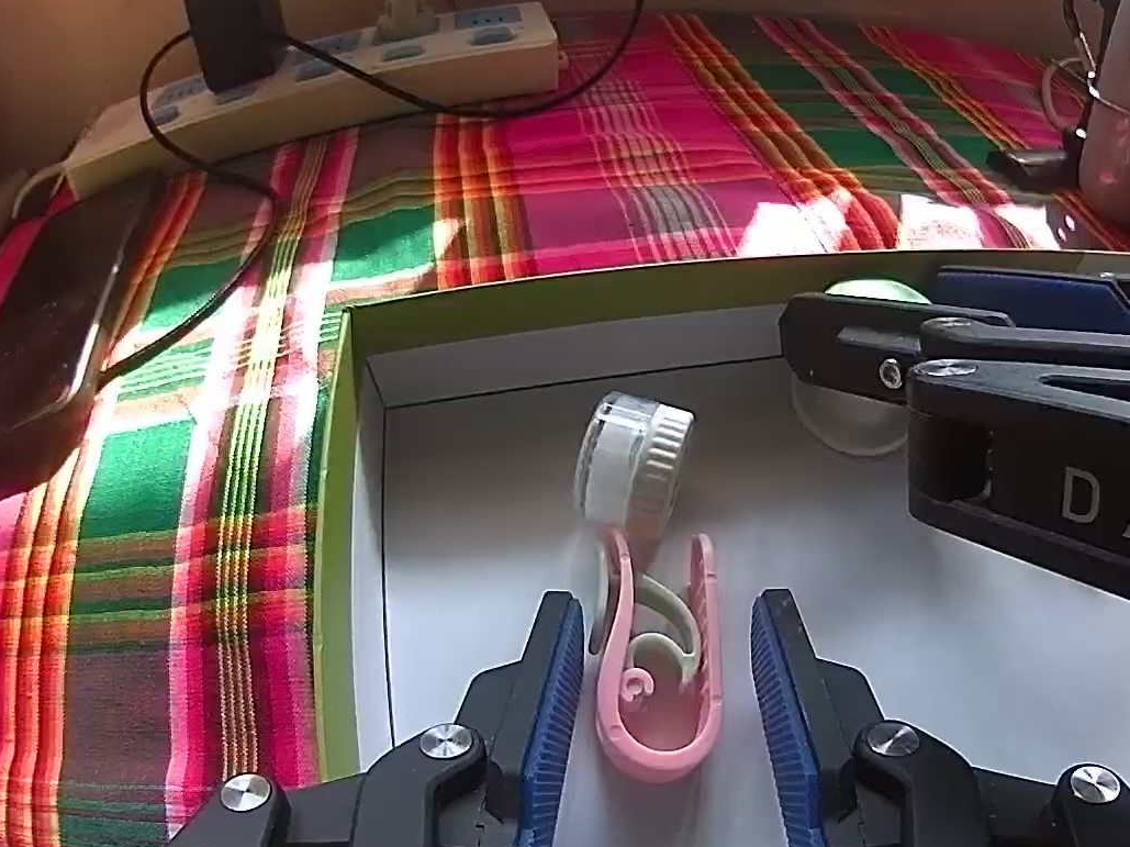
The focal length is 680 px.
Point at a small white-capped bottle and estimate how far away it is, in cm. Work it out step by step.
Location: (634, 449)
Endpoints: (614, 530), (647, 398)
Span in the image = √((647 - 614)² + (530 - 398)²) = 136 px
Physical span ≈ 2.7 cm
Depth = focal length · physical span / span in the image = 680 · 2.7 / 136 = 13.5 cm
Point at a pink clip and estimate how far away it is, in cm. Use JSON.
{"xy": [658, 660], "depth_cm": 11.4}
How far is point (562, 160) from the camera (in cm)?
23.8
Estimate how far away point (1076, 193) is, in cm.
26.9
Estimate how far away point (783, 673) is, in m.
0.096
